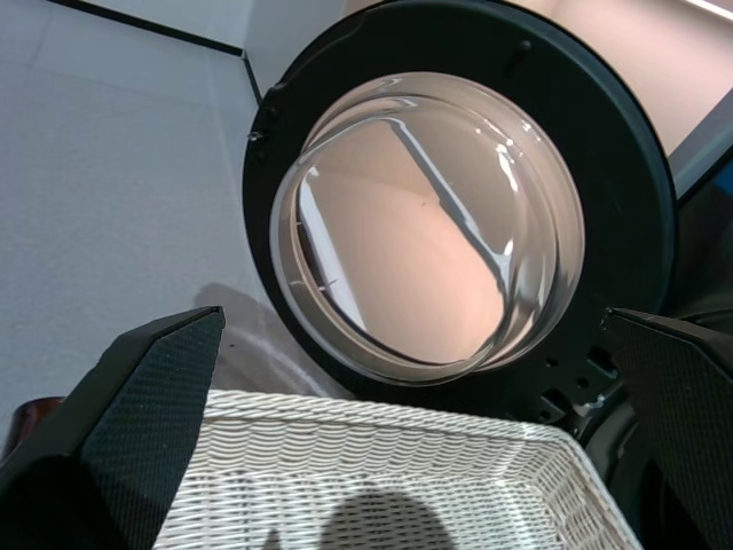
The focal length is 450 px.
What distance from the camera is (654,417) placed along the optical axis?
89mm

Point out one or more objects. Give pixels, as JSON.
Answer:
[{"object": "round black-rimmed glass porthole door", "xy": [430, 224]}]

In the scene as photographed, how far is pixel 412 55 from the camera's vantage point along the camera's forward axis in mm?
352

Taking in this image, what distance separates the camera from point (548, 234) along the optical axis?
1.139 ft

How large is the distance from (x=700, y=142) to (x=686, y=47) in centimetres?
7.4

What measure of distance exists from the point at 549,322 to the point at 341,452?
0.674 feet

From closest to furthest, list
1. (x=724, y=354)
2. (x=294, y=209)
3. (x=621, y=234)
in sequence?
1. (x=724, y=354)
2. (x=621, y=234)
3. (x=294, y=209)

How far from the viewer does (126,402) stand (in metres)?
0.073

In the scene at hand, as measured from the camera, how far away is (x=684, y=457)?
81mm

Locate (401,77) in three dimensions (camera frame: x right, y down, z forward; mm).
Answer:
(32, -164, 362)

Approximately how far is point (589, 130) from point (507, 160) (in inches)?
2.29

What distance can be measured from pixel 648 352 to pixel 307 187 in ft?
1.263

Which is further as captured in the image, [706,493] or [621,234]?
[621,234]

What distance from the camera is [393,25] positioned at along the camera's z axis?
0.346 metres

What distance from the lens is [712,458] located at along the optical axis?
2.92 inches

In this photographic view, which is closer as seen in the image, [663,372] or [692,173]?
[663,372]

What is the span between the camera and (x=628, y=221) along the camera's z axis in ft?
1.074

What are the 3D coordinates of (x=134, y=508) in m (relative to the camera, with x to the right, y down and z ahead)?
(-0.037, 0.037, 0.072)
